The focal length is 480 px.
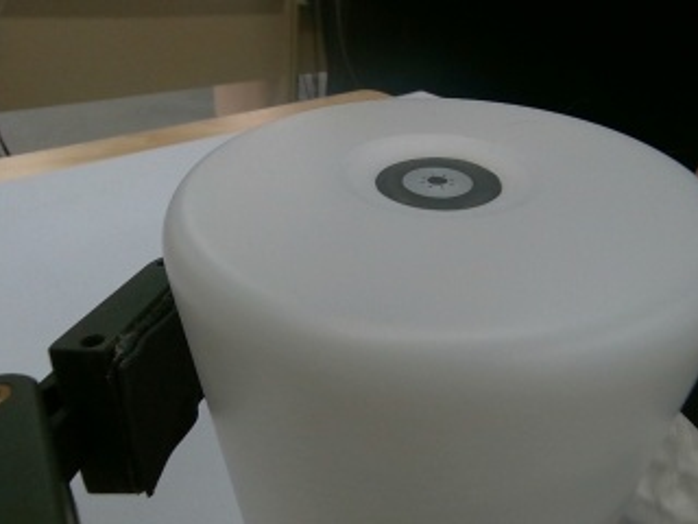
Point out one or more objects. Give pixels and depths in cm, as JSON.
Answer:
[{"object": "cylinder", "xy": [459, 328], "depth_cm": 5.1}]

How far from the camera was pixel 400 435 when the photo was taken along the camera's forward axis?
0.055m

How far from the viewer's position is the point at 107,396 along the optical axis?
0.069 metres

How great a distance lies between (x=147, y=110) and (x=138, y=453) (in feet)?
5.632

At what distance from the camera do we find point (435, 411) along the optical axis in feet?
0.173

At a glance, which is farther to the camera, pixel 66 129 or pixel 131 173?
pixel 66 129

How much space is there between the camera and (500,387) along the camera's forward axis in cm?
5.1

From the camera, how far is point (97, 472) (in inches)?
2.90

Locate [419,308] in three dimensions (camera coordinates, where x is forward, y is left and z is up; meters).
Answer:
(0.053, -0.008, -0.005)

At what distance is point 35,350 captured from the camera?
0.218 metres

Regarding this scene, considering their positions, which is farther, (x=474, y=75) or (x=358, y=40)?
(x=358, y=40)

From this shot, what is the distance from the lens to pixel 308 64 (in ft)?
6.157

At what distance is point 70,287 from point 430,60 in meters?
1.099

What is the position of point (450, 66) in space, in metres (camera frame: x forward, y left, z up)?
(1.111, -0.242, 0.464)

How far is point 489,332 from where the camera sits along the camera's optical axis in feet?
0.167

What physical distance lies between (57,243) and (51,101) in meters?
1.370

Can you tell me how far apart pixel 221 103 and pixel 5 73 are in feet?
2.384

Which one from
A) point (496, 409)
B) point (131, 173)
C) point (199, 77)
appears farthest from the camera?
point (199, 77)
